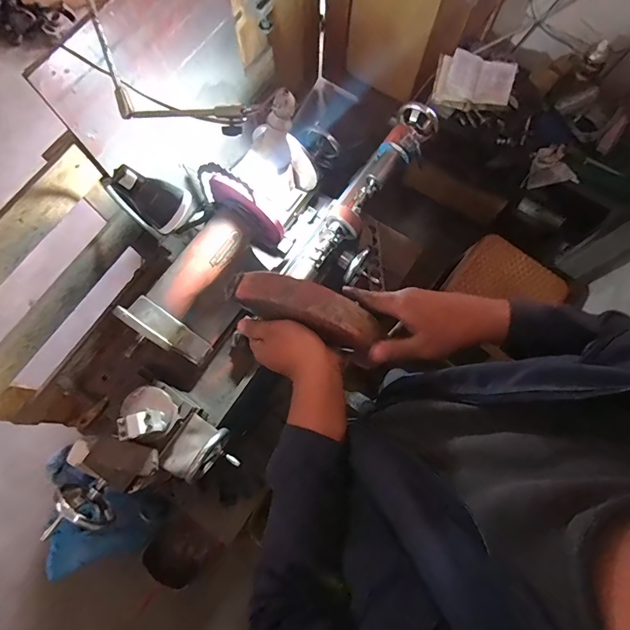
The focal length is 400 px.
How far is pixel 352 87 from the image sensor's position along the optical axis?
1.936 metres

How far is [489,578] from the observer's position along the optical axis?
18.4cm

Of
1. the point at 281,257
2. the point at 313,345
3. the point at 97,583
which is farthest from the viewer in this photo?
the point at 97,583

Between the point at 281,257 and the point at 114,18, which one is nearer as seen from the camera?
the point at 114,18

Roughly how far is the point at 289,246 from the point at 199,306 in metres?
0.287

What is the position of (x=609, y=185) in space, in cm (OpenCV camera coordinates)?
(86.1, -37.9, 116.4)

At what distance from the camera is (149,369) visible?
0.982 m

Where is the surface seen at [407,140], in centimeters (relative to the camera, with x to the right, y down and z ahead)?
(21.5, -40.7, 92.9)

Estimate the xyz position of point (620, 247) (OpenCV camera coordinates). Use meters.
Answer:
(0.767, -0.169, 1.000)

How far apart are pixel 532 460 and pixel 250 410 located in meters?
1.292

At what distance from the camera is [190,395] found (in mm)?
1012

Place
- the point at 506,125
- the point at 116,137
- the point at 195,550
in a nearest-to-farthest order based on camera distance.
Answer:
1. the point at 116,137
2. the point at 506,125
3. the point at 195,550

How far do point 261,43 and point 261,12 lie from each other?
113mm

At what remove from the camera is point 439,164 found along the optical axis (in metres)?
1.471

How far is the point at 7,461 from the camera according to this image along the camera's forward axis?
1.731 m

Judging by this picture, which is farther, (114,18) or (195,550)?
(195,550)

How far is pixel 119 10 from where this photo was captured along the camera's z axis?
68.2 cm

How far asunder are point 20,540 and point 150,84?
180.8 cm

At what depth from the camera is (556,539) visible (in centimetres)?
19.0

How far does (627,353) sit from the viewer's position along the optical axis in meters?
0.263

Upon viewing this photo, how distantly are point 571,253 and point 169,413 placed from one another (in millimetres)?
1144

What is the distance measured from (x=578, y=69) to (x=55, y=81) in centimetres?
140.4

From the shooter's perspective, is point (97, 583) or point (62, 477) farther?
point (97, 583)
